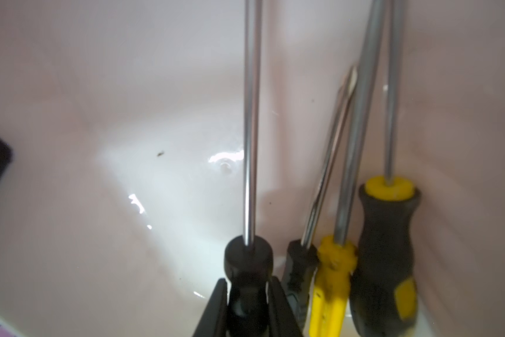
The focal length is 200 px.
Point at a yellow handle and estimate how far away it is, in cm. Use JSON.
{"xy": [337, 257], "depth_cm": 10.0}
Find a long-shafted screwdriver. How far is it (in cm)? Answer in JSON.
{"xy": [296, 273], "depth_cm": 10.7}
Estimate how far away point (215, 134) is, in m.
0.090
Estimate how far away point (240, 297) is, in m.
0.075
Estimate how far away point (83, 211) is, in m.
0.098
